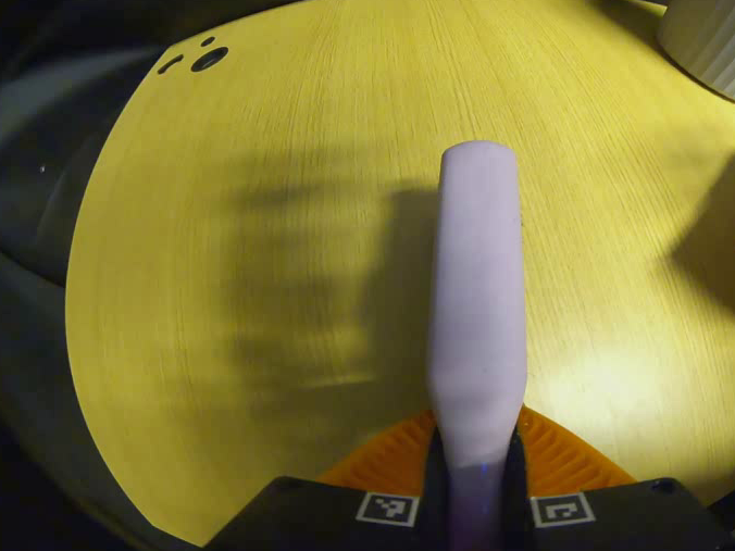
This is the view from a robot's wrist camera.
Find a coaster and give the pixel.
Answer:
Not in the image.
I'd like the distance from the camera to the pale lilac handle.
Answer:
Roughly 10.7 centimeters.
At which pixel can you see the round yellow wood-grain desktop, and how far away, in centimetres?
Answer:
(297, 267), 20.2 centimeters
